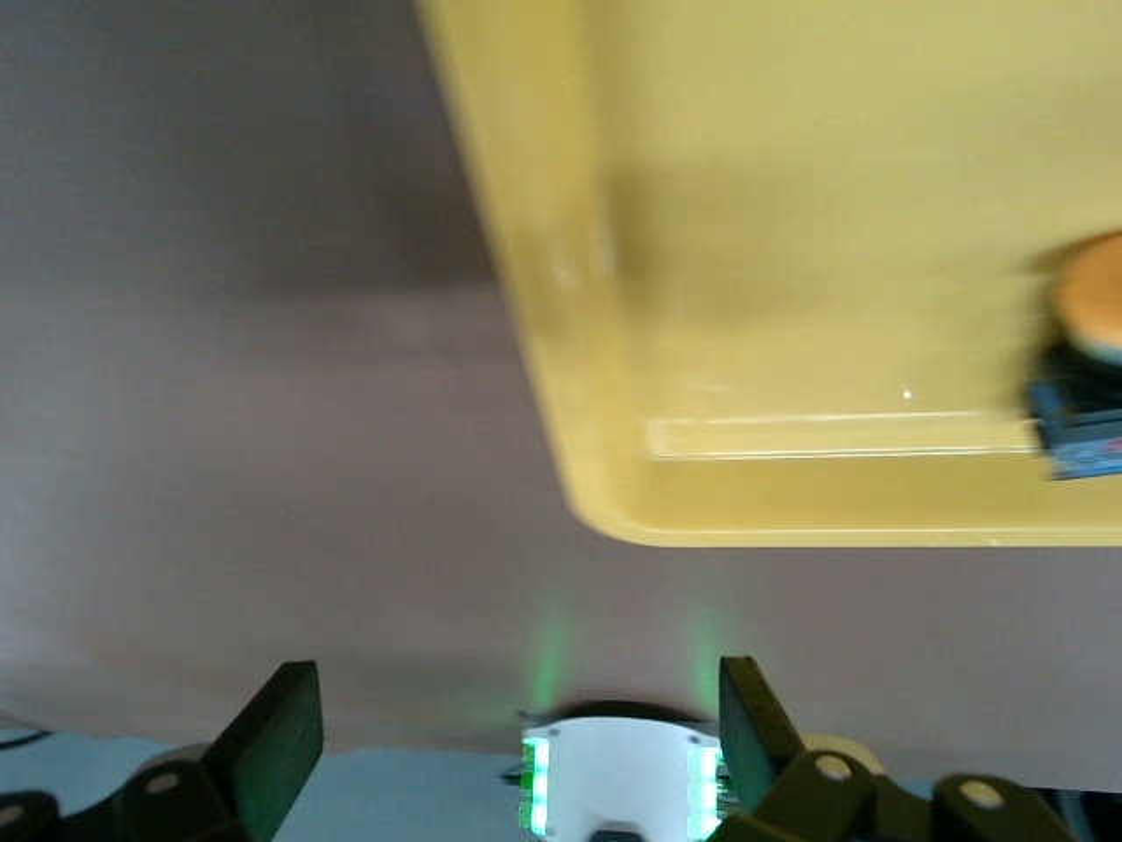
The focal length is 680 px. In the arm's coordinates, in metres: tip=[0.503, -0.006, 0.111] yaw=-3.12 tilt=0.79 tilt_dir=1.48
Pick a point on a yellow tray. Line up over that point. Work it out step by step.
Yellow tray: at (784, 223)
Going straight down, the gripper lands at: (556, 400)
Gap right in the image ≈ 0.062 m
Gap up in the image ≈ 0.052 m
Image right, in the arm's axes = (cos(yaw), sin(yaw)) = (cos(-3.12), sin(-3.12)) = (-1.000, -0.022)
Image up, in the arm's axes = (-sin(yaw), cos(yaw)) = (0.022, -1.000)
Move = gap right × image right + gap up × image up = 0.062 × (-1.000, -0.022) + 0.052 × (0.022, -1.000) = (-0.061, -0.053) m
Goal = tip + move = (0.503, -0.006) + (-0.061, -0.053) = (0.442, -0.059) m
Distance to move = √((-0.061)² + (-0.053)²) = 0.081 m
Lined up to begin with (within 0.02 m)? 0.081 ≥ 0.02, so no
